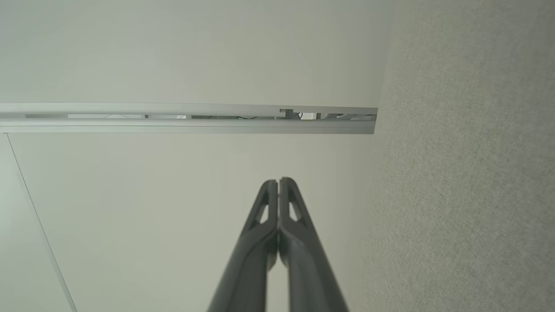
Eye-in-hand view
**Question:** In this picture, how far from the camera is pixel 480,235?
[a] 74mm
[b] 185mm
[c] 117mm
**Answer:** [b]

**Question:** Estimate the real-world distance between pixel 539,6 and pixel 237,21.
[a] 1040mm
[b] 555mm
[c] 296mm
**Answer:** [b]

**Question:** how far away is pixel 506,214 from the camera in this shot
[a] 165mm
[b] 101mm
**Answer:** [a]

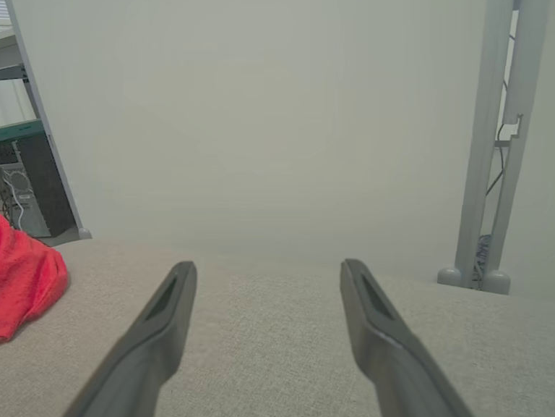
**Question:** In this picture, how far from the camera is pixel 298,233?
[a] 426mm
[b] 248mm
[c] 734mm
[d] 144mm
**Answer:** [c]

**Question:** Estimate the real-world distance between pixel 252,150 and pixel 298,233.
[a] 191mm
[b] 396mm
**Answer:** [a]

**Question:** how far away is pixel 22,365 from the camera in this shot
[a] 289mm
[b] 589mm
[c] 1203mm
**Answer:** [a]

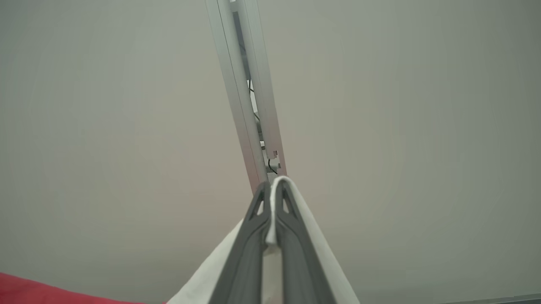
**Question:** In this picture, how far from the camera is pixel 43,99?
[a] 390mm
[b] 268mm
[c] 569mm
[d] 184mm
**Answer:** [a]

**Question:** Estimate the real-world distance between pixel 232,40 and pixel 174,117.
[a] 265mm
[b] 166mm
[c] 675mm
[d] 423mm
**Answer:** [b]

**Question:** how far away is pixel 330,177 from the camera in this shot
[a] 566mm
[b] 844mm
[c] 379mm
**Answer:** [c]

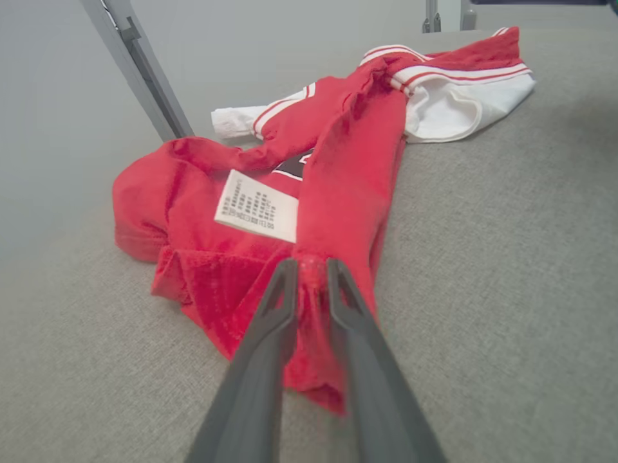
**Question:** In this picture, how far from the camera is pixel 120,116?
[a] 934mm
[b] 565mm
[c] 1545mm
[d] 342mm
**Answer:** [b]

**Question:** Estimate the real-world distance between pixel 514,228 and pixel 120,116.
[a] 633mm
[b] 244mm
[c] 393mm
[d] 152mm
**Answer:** [a]

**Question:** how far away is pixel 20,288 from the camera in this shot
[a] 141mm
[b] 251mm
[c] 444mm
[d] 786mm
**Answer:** [b]

